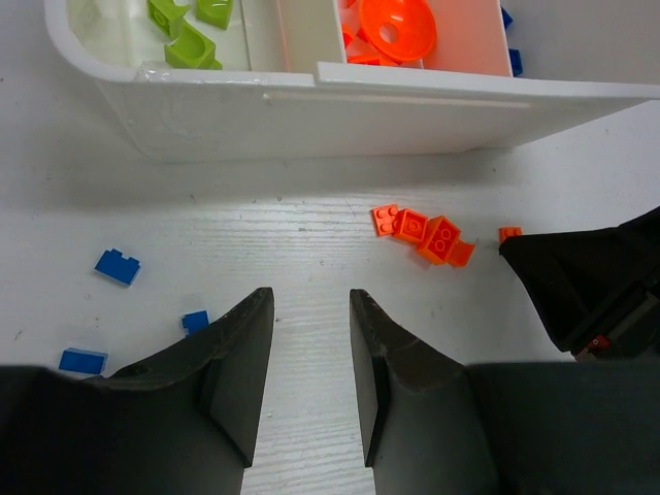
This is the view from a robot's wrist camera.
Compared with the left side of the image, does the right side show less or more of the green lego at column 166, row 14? less
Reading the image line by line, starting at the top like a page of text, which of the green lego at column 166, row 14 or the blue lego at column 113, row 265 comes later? the blue lego
